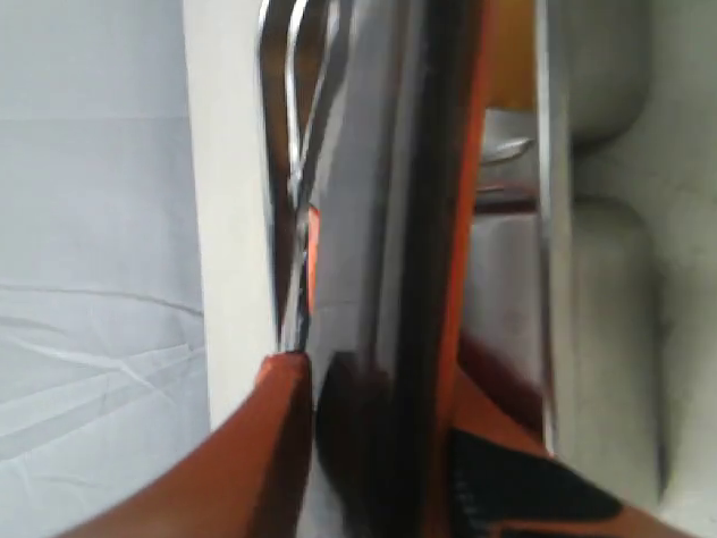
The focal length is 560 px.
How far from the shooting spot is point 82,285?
557 mm

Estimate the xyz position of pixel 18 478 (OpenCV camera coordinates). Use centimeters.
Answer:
(-32.7, 20.1, 55.0)

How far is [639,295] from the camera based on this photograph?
158 mm

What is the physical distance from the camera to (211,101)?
1.551 feet

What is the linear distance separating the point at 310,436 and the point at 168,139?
0.53 m

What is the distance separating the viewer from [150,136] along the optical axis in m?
0.57

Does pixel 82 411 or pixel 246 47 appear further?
pixel 82 411

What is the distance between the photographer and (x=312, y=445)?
10.9 centimetres

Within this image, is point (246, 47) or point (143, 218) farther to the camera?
point (143, 218)

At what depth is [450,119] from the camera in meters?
0.07

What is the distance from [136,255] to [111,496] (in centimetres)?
25.4

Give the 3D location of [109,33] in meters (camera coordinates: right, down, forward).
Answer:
(-0.242, -0.229, 0.537)

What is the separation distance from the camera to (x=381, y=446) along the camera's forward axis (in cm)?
7.8

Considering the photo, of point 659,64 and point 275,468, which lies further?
point 659,64

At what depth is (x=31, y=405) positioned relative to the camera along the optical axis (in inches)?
21.54

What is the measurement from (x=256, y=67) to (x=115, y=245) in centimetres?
39.6

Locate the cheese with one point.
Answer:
(512, 60)

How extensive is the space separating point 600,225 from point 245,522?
129 millimetres
